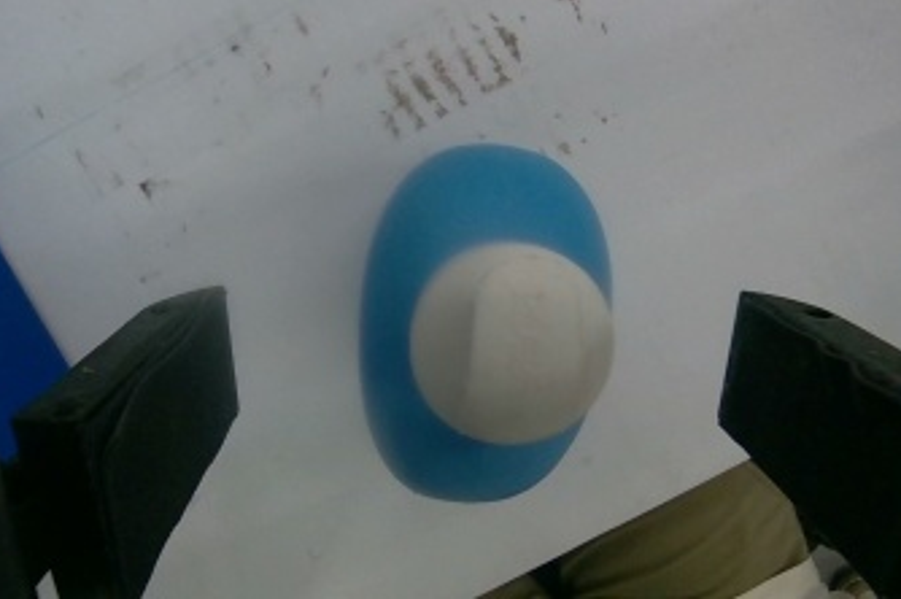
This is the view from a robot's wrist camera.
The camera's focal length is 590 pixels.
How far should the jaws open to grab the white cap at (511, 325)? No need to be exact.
Something like 3 cm.
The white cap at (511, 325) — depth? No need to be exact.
That's 8 cm.
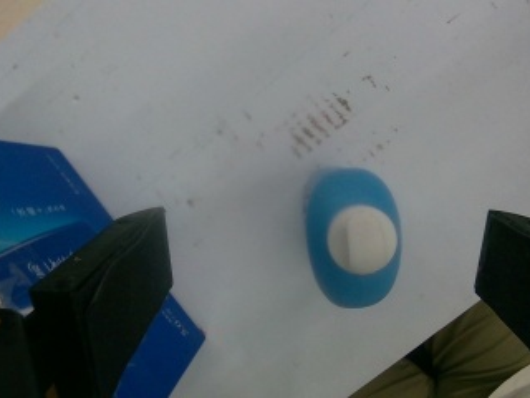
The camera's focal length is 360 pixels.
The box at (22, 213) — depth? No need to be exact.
That's 26 cm.
